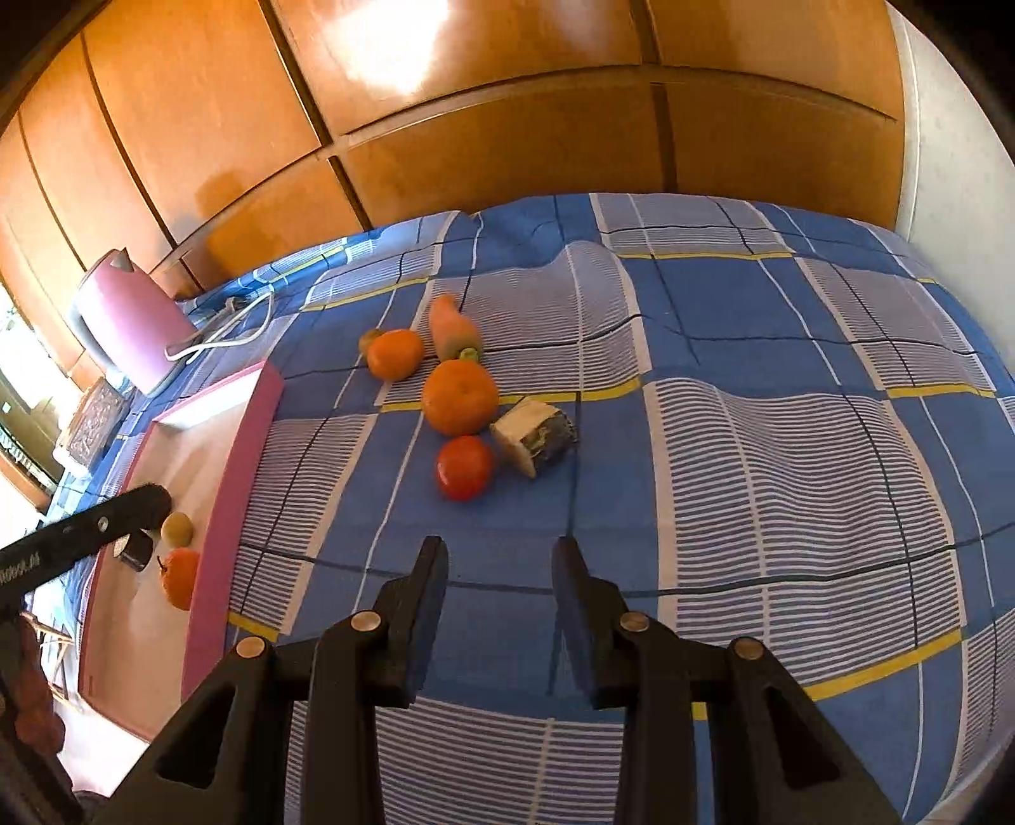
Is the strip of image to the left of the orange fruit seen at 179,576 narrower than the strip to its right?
Yes
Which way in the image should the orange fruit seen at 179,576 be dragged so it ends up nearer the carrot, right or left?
Right
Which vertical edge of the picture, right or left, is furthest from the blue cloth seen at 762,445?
Left
